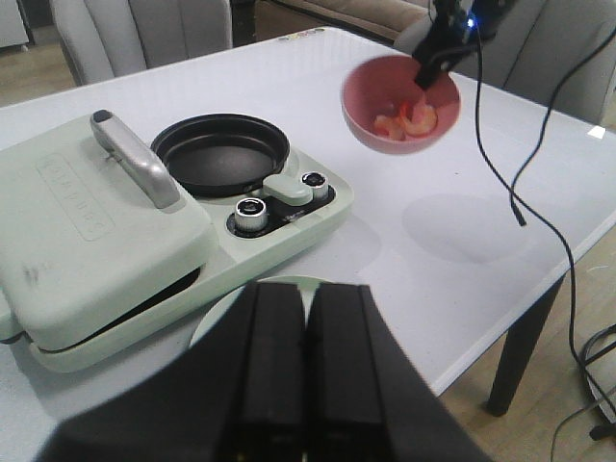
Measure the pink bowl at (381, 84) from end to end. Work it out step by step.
Physical size ≈ 12.4 cm
Opposite edges: (342, 104), (459, 104)
Size in pixels = 459 - 342 = 117 px
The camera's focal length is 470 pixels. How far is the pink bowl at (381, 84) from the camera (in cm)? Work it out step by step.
Distance = focal length × physical size / size in pixels = 470 × 12.4 / 117 = 49.8 cm
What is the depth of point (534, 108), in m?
0.872
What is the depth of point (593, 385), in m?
1.333
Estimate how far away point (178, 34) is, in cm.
136.8
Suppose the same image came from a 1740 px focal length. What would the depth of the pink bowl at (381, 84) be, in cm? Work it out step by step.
Distance = focal length × physical size / size in pixels = 1740 × 12.4 / 117 = 184.4 cm
